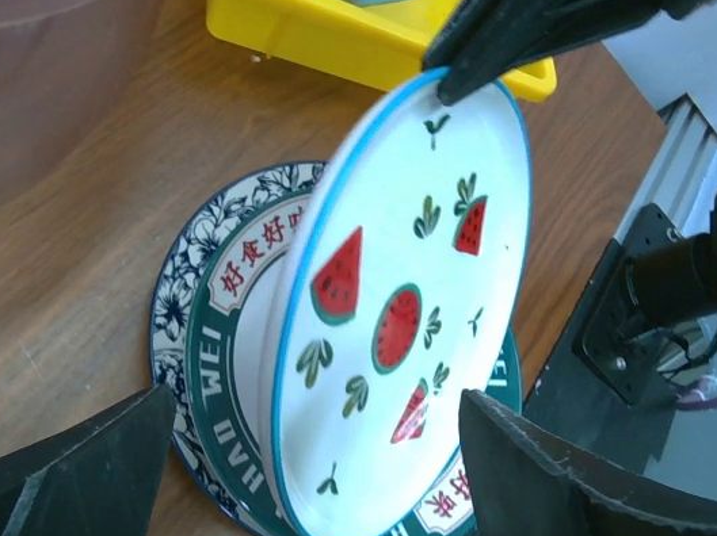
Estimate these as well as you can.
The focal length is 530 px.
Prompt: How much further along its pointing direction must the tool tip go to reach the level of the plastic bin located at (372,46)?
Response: 25.3 cm

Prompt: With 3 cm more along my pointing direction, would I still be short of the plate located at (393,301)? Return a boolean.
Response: True

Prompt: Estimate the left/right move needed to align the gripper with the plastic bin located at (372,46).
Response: Right by 2.7 cm

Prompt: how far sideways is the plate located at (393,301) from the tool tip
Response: Right by 3.0 cm

